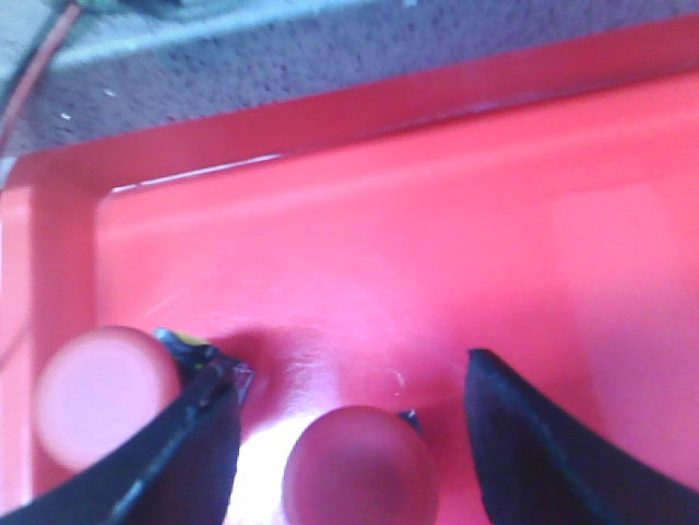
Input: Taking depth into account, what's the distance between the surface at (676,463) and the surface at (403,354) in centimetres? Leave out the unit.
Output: 10.2
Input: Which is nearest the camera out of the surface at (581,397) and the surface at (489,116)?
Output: surface at (581,397)
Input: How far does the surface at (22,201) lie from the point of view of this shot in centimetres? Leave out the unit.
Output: 21.6
